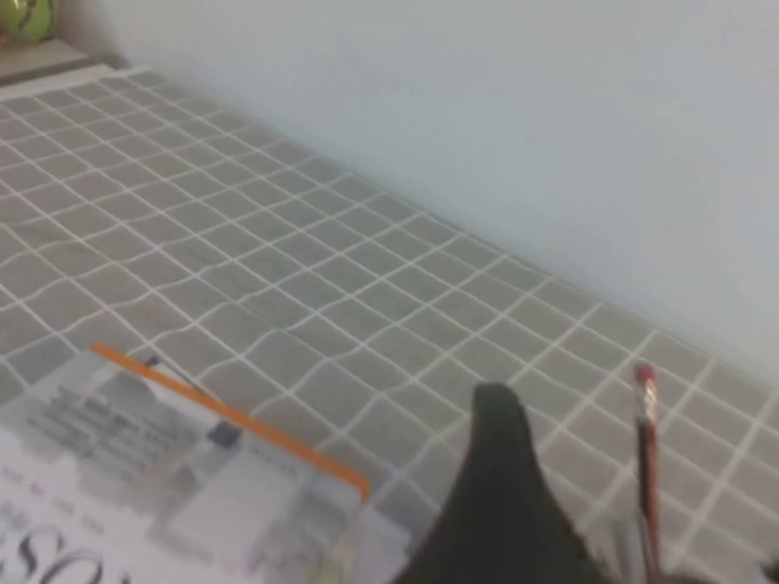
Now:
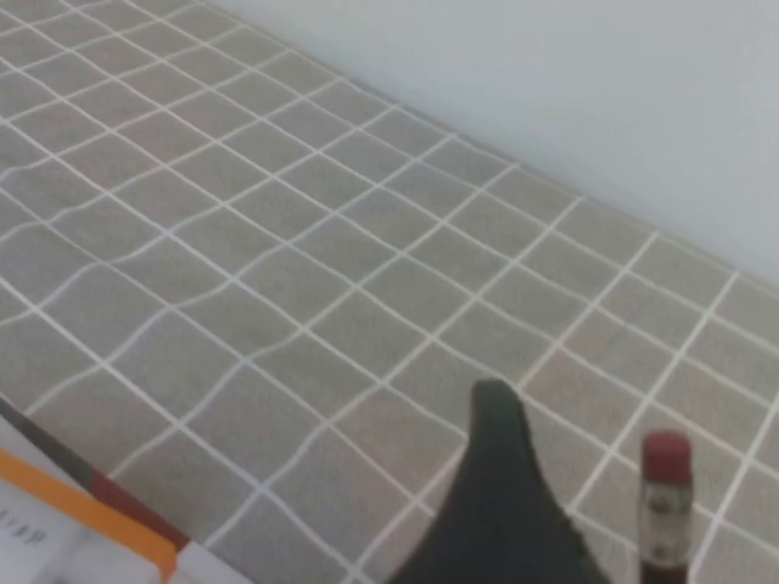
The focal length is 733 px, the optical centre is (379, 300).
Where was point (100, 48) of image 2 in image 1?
[249, 183]
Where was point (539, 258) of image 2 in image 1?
[572, 342]
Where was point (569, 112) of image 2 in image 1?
[592, 243]
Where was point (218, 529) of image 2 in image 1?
[374, 494]
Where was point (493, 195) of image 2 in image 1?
[537, 298]
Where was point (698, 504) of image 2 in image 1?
[686, 504]
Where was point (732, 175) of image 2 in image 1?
[708, 291]
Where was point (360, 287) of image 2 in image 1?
[449, 355]
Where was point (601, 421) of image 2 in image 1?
[620, 450]
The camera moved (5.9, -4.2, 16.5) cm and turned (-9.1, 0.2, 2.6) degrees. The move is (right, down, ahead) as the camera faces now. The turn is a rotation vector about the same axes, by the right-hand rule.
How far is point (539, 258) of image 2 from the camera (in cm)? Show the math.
In image 1: (572, 342)
Lens distortion: small
With the camera's turn undone = (572, 342) rotated by (9.1, -0.2, -2.6) degrees = (569, 217)
Shift in y = 217 - 258 = -41 px
Pixels from centre = 217 - 300 = -83 px
Depth = (focal length × move down - pixels from centre × move ahead) / shift = (733 × (-4.2) - (-83) × 16.5) / (-41) = (-3078.6 - (-1369.5)) / (-41) = -1709.1 / (-41) = 41.7 cm
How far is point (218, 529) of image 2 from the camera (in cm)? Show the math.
In image 1: (374, 494)
Lens distortion: small
With the camera's turn undone = (374, 494) rotated by (9.1, -0.2, -2.6) degrees = (378, 374)
Shift in x = 378 - 218 = 160 px
Pixels from centre = 378 - 379 = -1 px
Depth = (focal length × move right - pixels from centre × move ahead) / shift = (733 × 5.9 - (-1) × 16.5) / 160 = (4324.7 - (-16.5)) / 160 = 4341.2 / 160 = 27.1 cm
